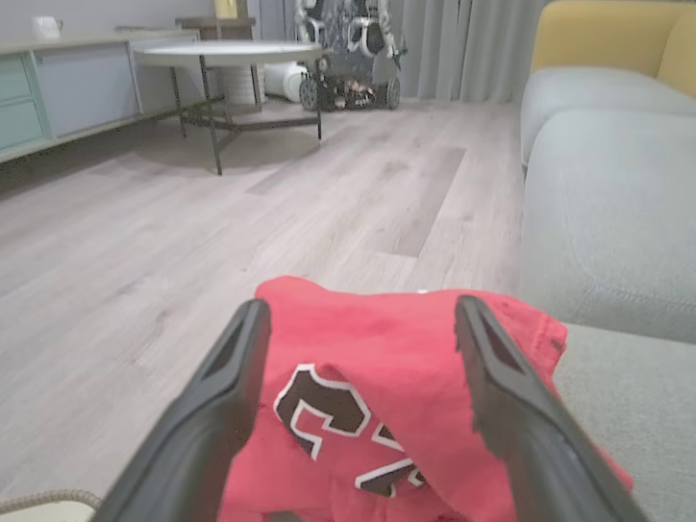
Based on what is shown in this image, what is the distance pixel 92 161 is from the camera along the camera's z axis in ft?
7.019

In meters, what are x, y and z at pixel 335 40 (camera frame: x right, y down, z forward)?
(-0.080, -1.541, 3.309)

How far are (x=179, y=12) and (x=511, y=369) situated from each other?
3324mm

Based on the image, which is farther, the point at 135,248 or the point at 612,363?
the point at 135,248

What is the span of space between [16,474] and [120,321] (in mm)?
398

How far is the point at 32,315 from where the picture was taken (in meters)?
1.074

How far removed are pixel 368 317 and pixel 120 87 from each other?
230.6cm

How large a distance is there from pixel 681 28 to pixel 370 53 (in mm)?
1798

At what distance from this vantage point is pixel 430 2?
3.364 m

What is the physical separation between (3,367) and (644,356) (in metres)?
1.074

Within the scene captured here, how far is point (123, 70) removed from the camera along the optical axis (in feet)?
6.984

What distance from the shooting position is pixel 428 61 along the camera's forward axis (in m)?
3.537

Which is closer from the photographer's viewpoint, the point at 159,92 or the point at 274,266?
the point at 274,266

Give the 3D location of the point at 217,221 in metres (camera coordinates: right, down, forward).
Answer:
(-0.418, -0.127, 1.532)

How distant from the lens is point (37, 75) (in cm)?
174.1

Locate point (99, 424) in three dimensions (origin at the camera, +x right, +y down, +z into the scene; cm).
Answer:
(-41.9, 27.7, 79.0)

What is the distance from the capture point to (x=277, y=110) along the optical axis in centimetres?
313.6

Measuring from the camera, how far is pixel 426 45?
349.4 cm

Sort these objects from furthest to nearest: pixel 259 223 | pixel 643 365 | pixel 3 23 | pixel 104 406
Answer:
pixel 3 23
pixel 259 223
pixel 104 406
pixel 643 365

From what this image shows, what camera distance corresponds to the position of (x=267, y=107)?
3.248m

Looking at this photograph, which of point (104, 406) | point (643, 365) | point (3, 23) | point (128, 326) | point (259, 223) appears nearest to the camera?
point (643, 365)

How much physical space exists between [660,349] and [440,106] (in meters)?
3.192

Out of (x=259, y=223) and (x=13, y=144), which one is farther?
(x=13, y=144)
